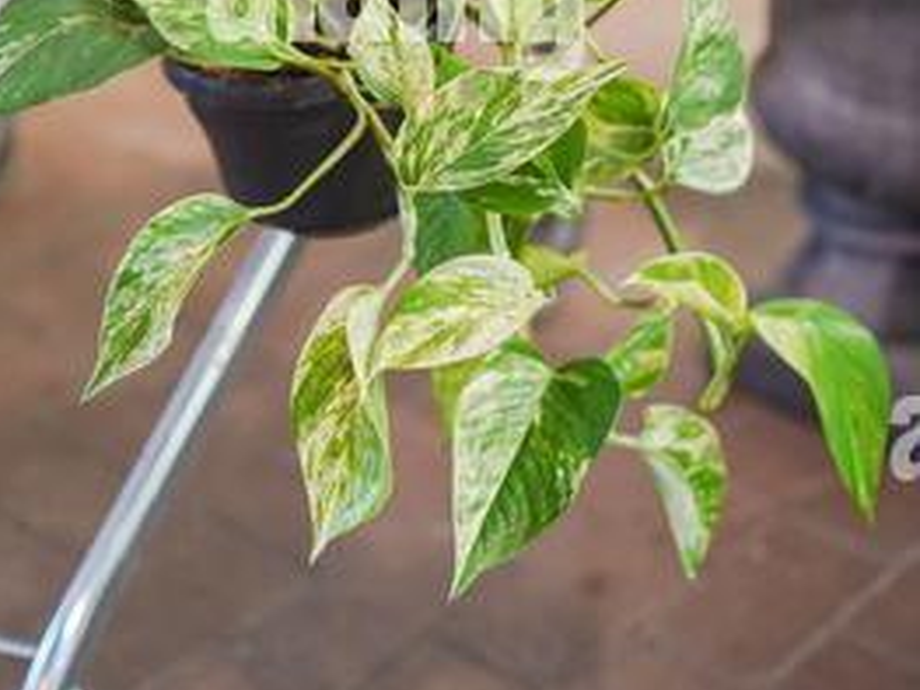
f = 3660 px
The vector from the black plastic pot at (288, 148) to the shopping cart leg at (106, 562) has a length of 0.27 m.
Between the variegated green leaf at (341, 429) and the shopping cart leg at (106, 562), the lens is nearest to the variegated green leaf.
